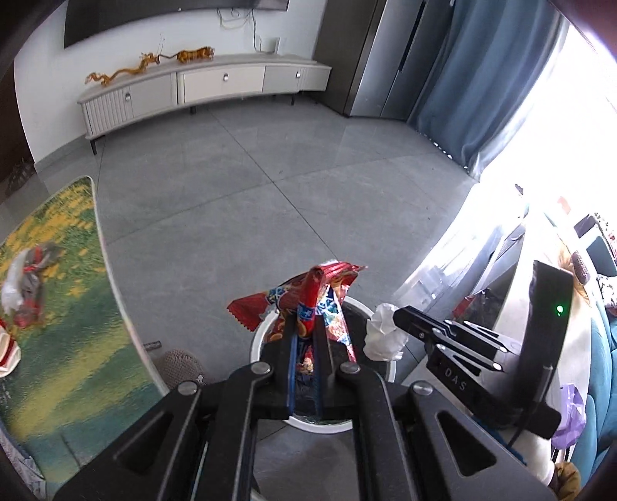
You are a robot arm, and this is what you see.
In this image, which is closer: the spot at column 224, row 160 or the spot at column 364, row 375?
spot at column 364, row 375
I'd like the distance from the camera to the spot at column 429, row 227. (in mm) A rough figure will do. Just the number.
1045
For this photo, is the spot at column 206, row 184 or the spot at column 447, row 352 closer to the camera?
spot at column 447, row 352
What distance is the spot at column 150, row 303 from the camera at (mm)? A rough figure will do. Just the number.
588
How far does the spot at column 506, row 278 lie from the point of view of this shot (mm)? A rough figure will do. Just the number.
555
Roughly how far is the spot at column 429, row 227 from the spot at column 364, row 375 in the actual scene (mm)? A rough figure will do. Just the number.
1153
